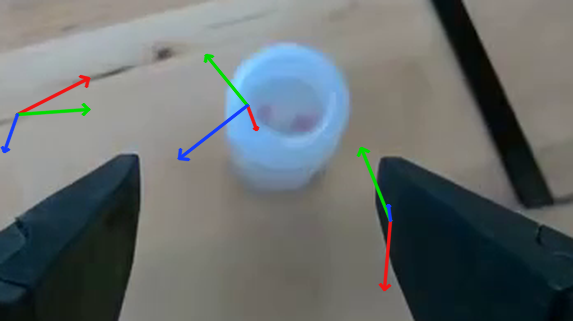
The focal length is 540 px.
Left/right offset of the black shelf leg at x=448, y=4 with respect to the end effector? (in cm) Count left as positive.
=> -8.0
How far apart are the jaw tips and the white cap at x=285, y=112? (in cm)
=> 5.5
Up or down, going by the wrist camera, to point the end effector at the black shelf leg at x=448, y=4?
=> up
